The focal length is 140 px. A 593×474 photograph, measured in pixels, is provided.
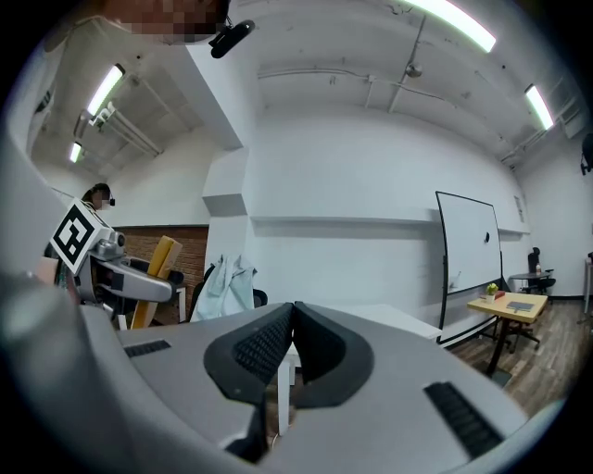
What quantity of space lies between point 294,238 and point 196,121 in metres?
2.385

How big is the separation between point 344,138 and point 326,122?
0.319m

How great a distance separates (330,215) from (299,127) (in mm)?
1104

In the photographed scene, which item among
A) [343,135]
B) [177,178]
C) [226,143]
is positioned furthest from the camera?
[177,178]

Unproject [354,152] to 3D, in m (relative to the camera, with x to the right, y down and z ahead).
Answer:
(0.572, -0.829, 1.237)

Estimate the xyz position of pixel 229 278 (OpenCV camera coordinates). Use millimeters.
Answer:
(-390, 250, 735)

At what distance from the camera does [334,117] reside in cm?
136.6

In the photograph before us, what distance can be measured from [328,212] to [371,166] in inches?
26.47

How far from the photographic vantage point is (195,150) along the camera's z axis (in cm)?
150.2

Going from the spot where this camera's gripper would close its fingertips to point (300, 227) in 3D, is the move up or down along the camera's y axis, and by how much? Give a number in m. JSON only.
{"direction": "up", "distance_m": 0.119}

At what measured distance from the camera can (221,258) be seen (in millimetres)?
910

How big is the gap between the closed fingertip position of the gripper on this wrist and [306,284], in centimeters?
114.1

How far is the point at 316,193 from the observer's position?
1.165 metres

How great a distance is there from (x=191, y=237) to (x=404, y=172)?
2403mm

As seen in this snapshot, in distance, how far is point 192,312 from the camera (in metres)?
0.688

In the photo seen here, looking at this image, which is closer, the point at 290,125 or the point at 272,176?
the point at 272,176

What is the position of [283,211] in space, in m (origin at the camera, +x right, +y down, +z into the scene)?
(-0.121, -0.191, 1.154)

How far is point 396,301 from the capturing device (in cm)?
107.9

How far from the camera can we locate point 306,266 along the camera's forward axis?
1208mm

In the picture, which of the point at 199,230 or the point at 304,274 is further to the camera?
the point at 199,230

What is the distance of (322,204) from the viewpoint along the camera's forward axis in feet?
3.749

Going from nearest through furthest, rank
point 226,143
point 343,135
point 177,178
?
1. point 226,143
2. point 343,135
3. point 177,178

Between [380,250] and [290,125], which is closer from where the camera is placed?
[380,250]

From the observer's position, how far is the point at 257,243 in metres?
1.279

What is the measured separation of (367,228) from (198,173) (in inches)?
77.31

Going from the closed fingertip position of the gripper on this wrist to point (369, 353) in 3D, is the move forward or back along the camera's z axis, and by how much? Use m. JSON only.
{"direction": "back", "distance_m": 0.061}

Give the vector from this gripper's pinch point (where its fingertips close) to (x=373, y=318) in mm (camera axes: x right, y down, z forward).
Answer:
(493, 481, 644)
